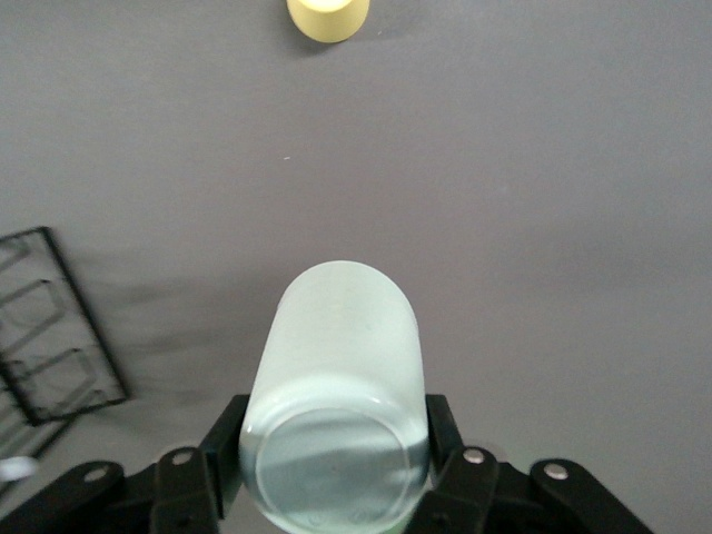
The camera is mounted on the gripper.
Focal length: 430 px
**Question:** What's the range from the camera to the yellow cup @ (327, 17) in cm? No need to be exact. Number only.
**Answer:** 34

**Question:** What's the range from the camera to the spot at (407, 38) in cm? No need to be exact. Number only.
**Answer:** 41

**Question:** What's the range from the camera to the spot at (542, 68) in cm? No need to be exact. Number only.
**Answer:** 42

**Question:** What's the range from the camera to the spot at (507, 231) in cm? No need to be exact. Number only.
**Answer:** 48

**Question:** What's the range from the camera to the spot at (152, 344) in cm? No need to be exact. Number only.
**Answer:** 51

